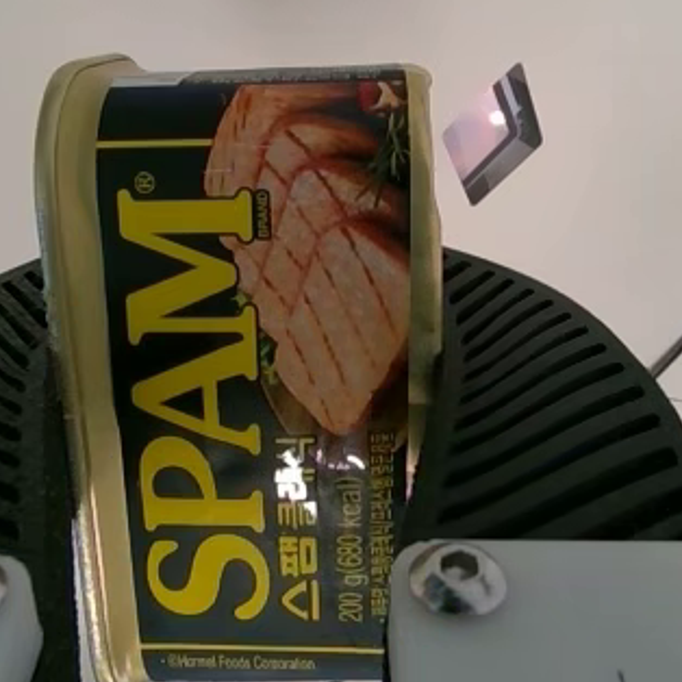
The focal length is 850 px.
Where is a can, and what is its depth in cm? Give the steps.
Pixel: (237, 222)
Edges: (228, 72), (269, 679)
Apparent span = sqrt((269 - 228)^2 + (679 - 72)^2) = 608 px
True span: about 7.9 cm
Distance from the camera = focal length * true span / apparent span = 850 * 7.9 / 608 = 11.0 cm
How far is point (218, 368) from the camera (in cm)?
10.5
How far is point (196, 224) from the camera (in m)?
0.103
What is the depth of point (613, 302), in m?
0.604
